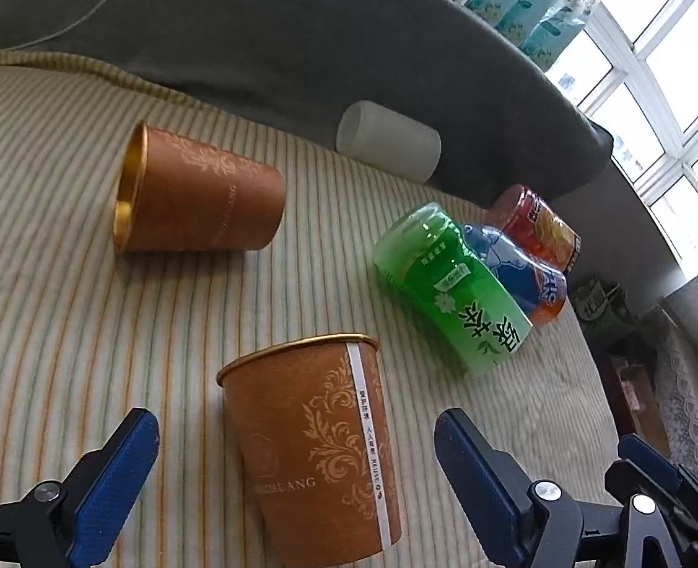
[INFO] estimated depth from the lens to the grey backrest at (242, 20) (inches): 11
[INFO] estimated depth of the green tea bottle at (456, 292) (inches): 10
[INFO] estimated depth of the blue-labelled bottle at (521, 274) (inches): 12
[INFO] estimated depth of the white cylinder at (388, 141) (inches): 15
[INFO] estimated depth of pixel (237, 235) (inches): 8
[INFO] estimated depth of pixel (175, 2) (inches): 10
